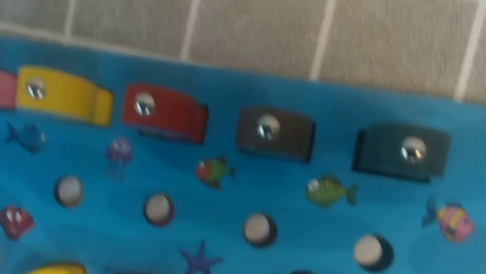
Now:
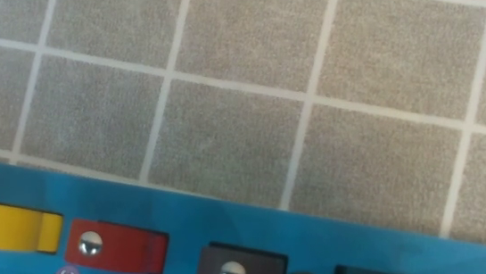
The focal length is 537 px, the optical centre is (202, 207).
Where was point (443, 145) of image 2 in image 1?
[462, 16]
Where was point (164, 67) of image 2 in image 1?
out of view
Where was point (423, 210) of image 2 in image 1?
[439, 78]
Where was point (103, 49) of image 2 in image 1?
out of view
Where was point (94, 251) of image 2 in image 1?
[147, 111]
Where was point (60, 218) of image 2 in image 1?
[110, 93]
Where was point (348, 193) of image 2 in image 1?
[372, 63]
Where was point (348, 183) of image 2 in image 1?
[372, 54]
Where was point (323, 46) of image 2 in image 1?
out of view
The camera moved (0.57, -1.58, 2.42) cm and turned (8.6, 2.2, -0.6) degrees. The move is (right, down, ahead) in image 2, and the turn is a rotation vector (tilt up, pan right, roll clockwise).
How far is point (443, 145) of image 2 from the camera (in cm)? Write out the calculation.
In image 1: (462, 16)
Lens distortion: small
With the camera's turn undone = (462, 16) rotated by (-8.6, -2.2, 0.6) degrees = (429, 108)
Disparity in y = 108 - 145 = -37 px
Pixels from centre = 108 - 207 = -99 px
Depth = (focal length * move down - pixels from centre * move ahead) / disparity = (537 * (-1.58) - (-99) * 2.42) / (-37) = (-848.46 - (-239.58)) / (-37) = -608.88 / (-37) = 16.5 cm
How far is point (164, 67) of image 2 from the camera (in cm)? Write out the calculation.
In image 1: out of view, so can't triangulate
Depth ≈ 18.8 cm
